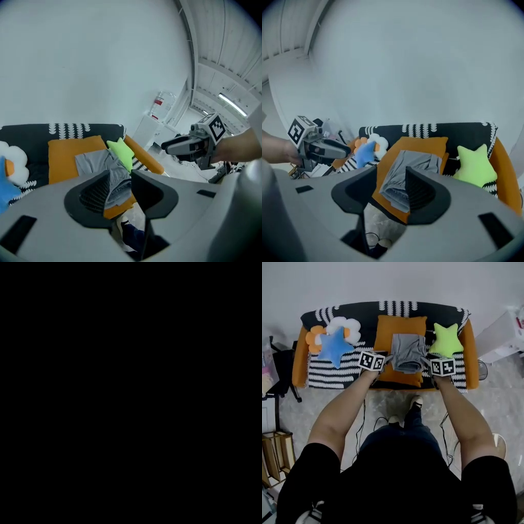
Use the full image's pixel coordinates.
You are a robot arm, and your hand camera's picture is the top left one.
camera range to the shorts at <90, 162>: 30.6cm
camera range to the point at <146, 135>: 119.4cm
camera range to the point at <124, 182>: 29.8cm
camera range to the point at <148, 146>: 129.6cm
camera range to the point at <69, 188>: 4.7cm
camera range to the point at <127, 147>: 78.6cm
